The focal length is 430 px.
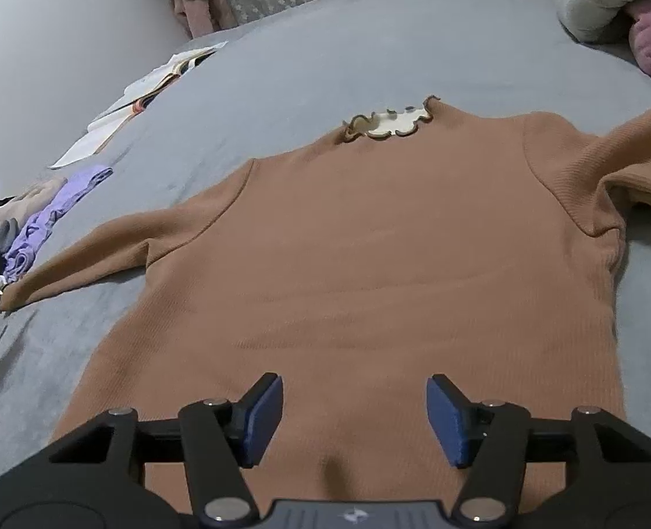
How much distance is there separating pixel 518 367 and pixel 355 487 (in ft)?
0.292

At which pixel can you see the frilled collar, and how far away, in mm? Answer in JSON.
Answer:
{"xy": [391, 124], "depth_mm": 385}

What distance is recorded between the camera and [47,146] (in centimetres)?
162.4

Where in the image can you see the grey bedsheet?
(415, 17)

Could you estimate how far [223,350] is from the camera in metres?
0.257

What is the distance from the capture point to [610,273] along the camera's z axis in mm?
187

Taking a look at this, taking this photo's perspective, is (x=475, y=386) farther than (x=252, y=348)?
No

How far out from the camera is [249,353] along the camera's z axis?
0.246 m

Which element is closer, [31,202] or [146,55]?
[31,202]

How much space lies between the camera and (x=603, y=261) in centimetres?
18.7

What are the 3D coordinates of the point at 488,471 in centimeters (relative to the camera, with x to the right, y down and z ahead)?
(2.7, 3.5, 6.4)

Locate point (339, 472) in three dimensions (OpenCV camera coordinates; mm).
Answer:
(5, 90, 174)

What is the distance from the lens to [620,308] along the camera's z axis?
179 millimetres

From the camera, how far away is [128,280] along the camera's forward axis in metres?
0.379

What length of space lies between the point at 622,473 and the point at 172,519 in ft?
0.236

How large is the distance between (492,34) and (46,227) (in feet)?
2.446

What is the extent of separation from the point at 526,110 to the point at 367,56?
1.052 feet

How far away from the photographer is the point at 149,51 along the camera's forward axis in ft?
6.657

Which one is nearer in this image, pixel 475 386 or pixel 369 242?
pixel 475 386
